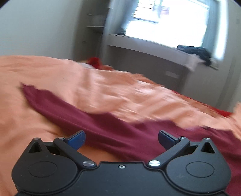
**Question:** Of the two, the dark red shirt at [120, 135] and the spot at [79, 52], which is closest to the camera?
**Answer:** The dark red shirt at [120, 135]

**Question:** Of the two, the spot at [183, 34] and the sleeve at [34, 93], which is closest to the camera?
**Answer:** The sleeve at [34, 93]

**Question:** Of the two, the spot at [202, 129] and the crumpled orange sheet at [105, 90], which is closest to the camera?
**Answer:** The spot at [202, 129]

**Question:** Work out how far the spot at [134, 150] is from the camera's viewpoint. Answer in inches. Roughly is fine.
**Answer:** 9 in

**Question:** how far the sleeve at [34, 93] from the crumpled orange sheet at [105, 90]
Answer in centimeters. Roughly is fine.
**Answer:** 34 cm

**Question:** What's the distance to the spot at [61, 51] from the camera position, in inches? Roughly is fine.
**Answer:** 57 in

